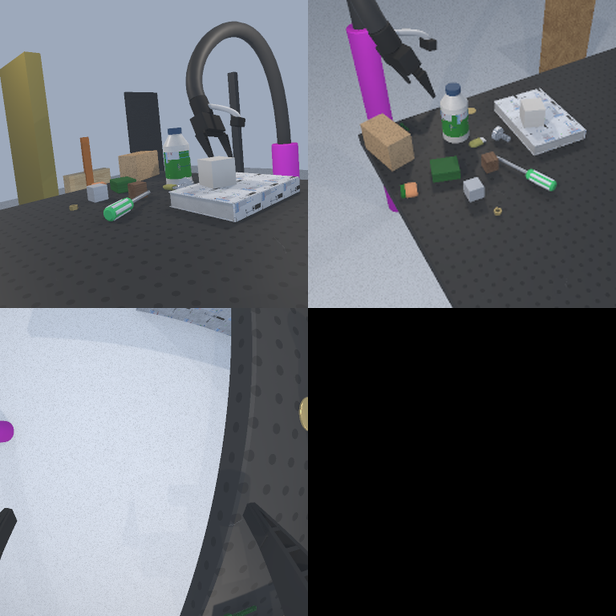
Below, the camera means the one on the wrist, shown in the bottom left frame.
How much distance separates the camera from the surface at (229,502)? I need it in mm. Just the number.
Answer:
132
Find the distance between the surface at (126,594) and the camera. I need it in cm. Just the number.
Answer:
102.1
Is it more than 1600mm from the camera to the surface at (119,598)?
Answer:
No
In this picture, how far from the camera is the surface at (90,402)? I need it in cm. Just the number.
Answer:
85.2
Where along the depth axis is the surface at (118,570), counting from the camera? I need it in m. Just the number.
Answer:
0.988
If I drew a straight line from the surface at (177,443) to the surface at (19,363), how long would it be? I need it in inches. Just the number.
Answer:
30.2
